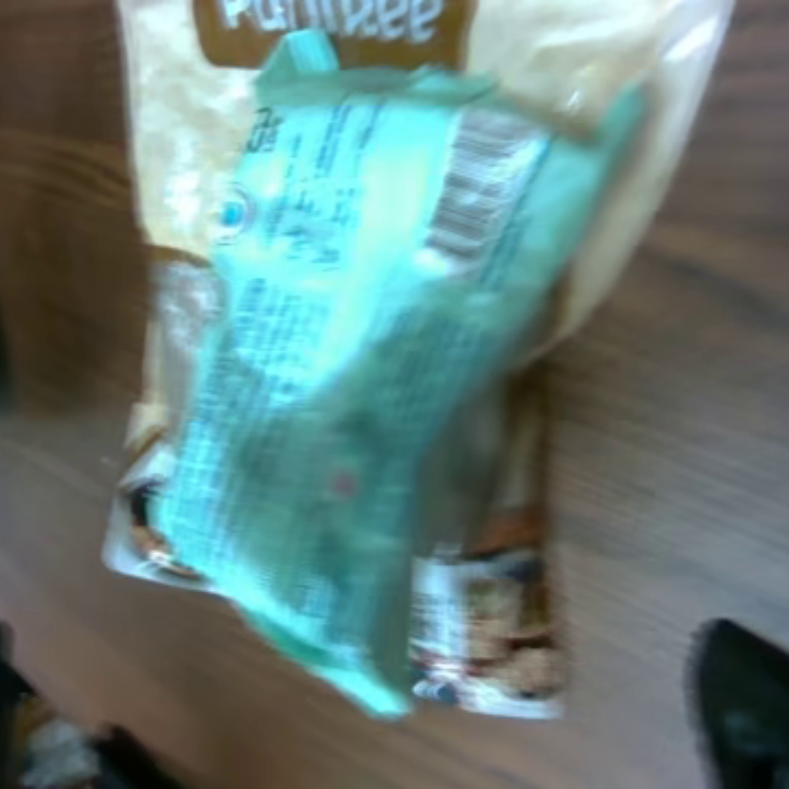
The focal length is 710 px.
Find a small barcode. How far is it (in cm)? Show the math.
Pixel: (498, 143)
Edge pixels: (449, 261), (508, 114)
Size in pixels = √((508 − 449)² + (261 − 114)²) = 158 px
True size ≈ 2.6 cm
Depth = focal length × true size ÷ size in pixels = 710 × 2.6 ÷ 158 = 11.7 cm
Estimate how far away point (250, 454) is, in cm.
14.3
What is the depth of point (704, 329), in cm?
13.8
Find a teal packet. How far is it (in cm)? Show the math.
Pixel: (406, 211)
Edge pixels: (245, 616), (457, 75)
Size in pixels = √((457 − 245)² + (616 − 75)²) = 581 px
True size ≈ 11.4 cm
Depth = focal length × true size ÷ size in pixels = 710 × 11.4 ÷ 581 = 13.9 cm
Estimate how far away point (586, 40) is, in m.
0.125
